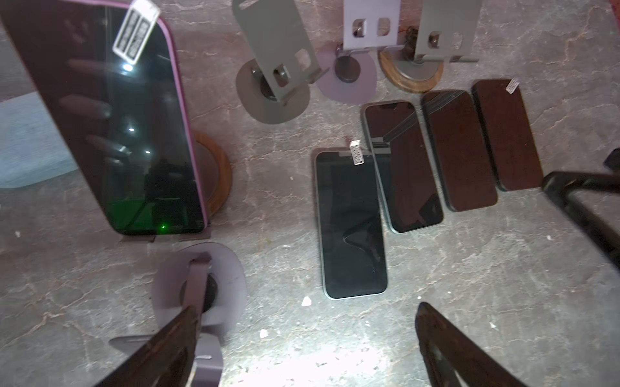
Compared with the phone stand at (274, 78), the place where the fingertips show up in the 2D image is lower.
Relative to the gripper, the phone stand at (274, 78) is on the left.
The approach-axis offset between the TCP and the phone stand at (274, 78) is 16 cm.
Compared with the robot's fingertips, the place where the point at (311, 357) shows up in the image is lower.
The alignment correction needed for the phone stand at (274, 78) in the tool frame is 3 cm to the left and 9 cm up.
